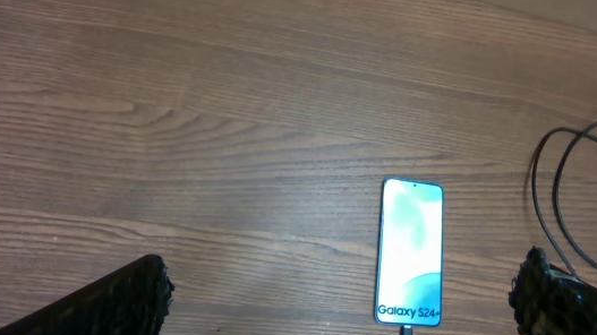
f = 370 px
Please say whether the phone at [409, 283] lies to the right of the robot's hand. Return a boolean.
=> true
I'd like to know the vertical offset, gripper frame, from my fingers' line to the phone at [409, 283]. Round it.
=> down: 24 cm
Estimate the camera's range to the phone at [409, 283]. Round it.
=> ~41 cm
